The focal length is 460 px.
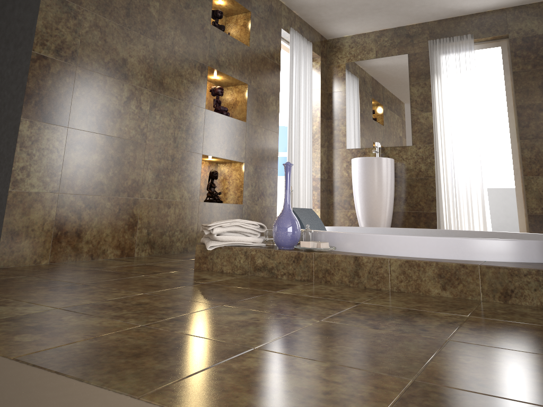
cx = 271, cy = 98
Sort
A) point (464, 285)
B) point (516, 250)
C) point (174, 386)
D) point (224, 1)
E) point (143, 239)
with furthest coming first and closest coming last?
point (224, 1) > point (143, 239) > point (516, 250) > point (464, 285) > point (174, 386)

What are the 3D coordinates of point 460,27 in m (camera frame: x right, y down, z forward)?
(2.10, -0.79, 5.10)

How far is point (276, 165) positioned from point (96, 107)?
2.15 meters

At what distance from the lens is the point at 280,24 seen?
4838mm

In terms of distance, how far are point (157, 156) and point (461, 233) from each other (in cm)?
228

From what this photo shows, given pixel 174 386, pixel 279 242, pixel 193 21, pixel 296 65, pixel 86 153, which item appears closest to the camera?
pixel 174 386

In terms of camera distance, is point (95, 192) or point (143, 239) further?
point (143, 239)

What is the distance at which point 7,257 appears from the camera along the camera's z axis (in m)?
2.18

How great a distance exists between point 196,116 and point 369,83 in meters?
2.66

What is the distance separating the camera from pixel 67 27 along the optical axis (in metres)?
2.59

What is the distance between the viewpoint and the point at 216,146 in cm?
367

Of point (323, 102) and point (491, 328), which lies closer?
point (491, 328)

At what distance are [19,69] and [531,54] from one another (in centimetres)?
458

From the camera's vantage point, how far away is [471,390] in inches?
30.4

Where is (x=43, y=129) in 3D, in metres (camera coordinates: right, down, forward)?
(-1.20, 0.16, 2.41)

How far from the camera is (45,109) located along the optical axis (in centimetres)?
242

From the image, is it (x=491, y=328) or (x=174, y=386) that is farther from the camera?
(x=491, y=328)

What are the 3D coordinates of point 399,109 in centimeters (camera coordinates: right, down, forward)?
(146, 13, 523)

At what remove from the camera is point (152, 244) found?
9.77 feet

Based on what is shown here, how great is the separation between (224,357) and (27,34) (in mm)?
2142

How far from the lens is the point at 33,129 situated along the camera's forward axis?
236 centimetres

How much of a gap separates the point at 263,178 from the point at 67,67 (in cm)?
220

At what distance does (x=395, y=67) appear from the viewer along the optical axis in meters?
5.37
